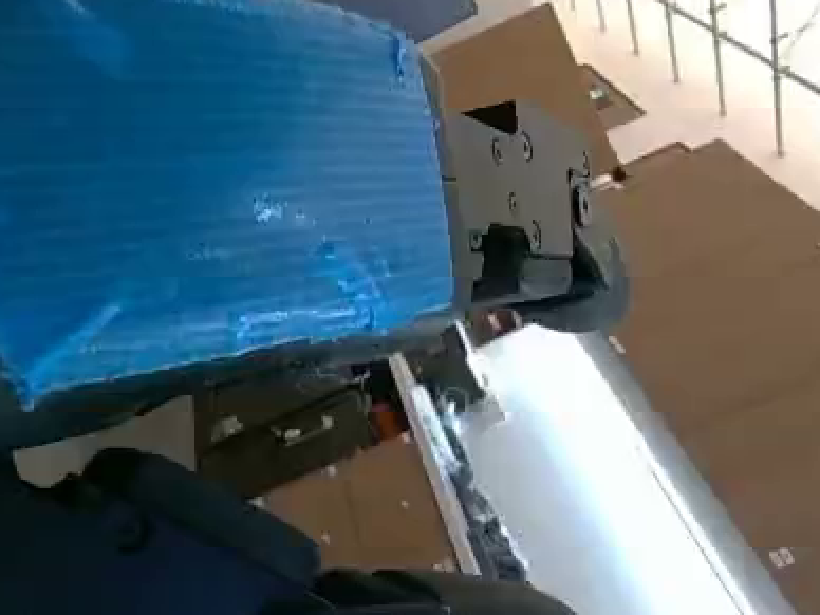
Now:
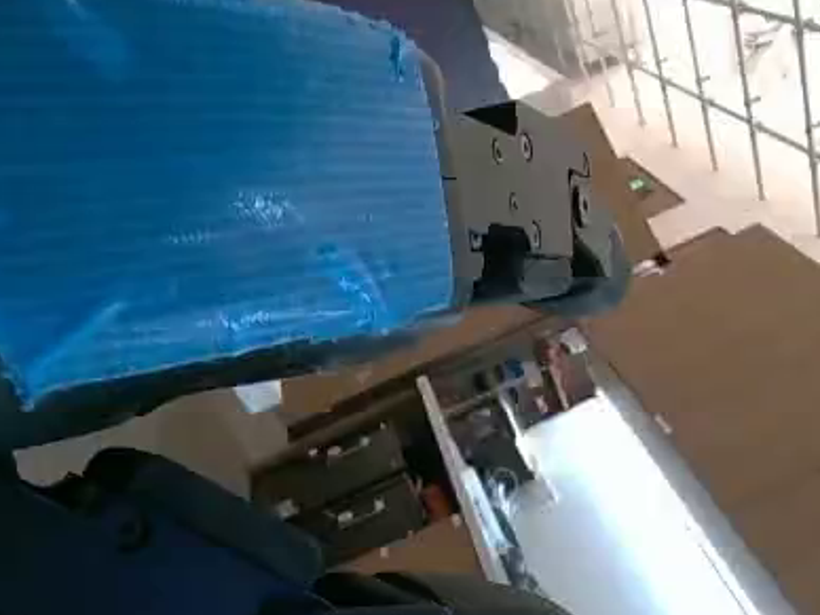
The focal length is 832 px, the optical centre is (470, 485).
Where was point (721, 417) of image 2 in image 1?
[675, 338]
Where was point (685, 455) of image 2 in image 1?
[638, 376]
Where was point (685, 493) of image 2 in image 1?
[637, 414]
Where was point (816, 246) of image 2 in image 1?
[776, 164]
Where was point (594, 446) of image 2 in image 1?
[549, 369]
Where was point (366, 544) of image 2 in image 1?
[313, 461]
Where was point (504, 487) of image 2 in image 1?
[454, 405]
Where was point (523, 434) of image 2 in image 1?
[474, 351]
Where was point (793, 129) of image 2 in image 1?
[758, 41]
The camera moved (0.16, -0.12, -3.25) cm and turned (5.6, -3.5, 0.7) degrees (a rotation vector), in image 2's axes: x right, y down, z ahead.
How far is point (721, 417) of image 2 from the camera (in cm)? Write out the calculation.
Same point in image 1: (675, 338)
Lens distortion: small
With the camera's turn undone = (675, 338) rotated by (-5.6, 3.5, -0.7) degrees = (726, 416)
Parallax in x = 726 - 721 = 5 px, too small to triangulate
Depth by eye ~ 284.1 cm
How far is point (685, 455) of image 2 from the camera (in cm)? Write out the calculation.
Same point in image 1: (638, 376)
Lens distortion: small
With the camera's turn undone = (638, 376) rotated by (-5.6, 3.5, -0.7) degrees = (689, 455)
Parallax in x = 689 - 685 = 4 px, too small to triangulate
Depth by eye ~ 277.9 cm
